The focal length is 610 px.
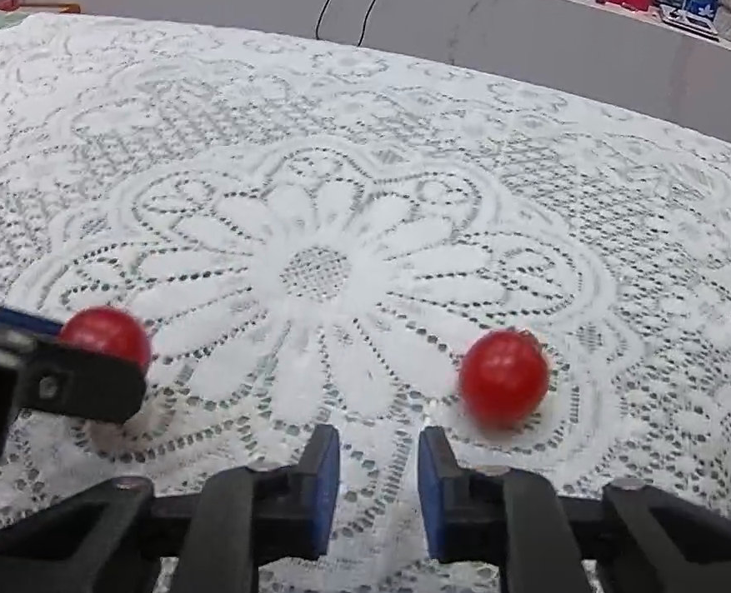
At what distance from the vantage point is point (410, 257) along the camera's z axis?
0.275 metres

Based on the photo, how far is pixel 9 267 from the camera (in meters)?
0.245

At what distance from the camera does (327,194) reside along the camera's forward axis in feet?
1.004

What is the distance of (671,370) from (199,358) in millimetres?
182

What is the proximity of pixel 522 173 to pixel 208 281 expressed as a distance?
0.193 metres

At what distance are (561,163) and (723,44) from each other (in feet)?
4.120

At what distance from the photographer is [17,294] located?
234mm

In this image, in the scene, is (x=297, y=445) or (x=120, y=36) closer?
(x=297, y=445)

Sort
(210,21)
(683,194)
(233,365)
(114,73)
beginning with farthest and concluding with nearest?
1. (210,21)
2. (114,73)
3. (683,194)
4. (233,365)

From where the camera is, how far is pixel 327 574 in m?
0.160

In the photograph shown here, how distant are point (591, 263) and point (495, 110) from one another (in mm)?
176

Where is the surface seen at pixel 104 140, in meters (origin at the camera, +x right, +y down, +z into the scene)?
(-0.155, -0.092, 0.340)

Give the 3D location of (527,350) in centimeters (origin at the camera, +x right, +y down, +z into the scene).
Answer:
(5.2, 1.7, 19.7)

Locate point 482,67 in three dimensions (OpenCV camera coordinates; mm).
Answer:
(286, -564, 1454)

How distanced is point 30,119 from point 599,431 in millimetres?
380

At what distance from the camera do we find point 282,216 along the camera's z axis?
287mm

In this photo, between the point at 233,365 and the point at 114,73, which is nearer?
the point at 233,365

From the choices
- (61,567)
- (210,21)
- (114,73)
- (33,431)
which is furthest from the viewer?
(210,21)

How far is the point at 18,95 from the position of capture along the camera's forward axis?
393 millimetres

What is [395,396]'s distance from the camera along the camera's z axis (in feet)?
0.695

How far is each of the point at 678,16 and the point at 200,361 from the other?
154.6 cm

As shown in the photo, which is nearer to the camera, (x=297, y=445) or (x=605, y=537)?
(x=605, y=537)

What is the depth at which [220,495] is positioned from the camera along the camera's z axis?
0.303ft
